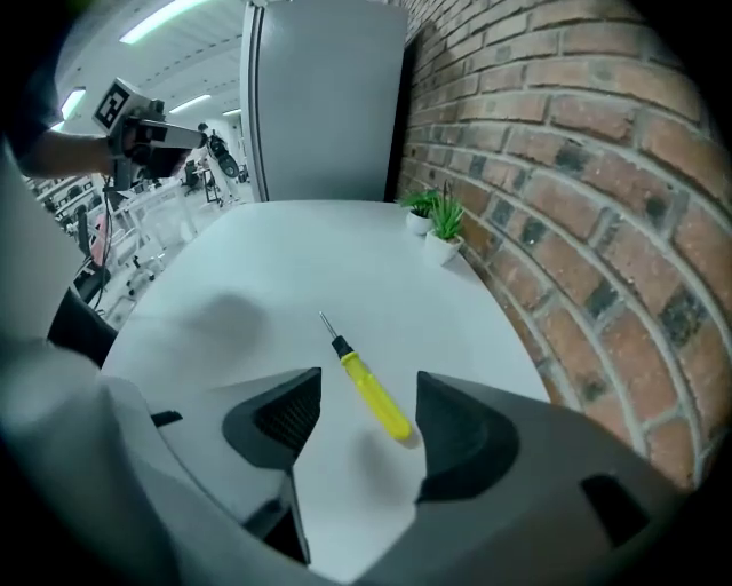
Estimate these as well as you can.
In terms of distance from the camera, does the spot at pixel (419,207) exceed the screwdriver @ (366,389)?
yes

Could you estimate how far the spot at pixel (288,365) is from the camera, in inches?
~5.8 in

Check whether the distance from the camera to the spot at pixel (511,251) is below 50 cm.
yes

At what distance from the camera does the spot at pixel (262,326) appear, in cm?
~17.2 cm

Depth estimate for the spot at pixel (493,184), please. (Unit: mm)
~224 mm

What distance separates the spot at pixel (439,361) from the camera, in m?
~0.163 m

